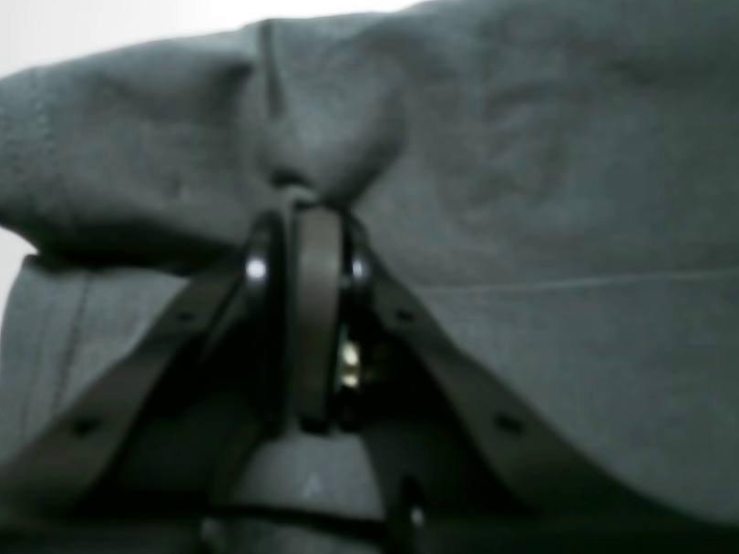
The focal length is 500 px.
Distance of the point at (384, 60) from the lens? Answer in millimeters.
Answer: About 123 mm.
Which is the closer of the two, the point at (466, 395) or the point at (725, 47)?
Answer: The point at (466, 395).
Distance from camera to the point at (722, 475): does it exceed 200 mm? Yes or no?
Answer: No.
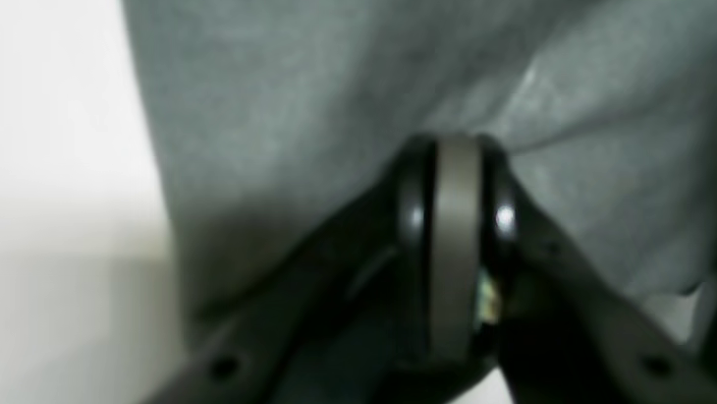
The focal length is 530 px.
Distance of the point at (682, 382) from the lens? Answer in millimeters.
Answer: About 56 mm.
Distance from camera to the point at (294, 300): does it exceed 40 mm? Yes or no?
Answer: Yes.
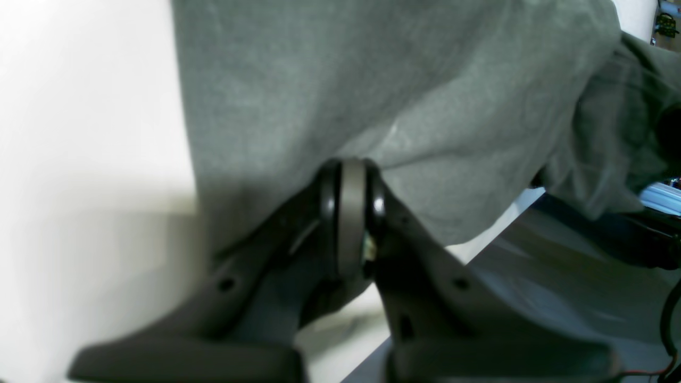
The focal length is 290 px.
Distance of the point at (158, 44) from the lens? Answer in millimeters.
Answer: About 75 mm.
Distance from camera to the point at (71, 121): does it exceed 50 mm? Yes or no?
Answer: Yes.
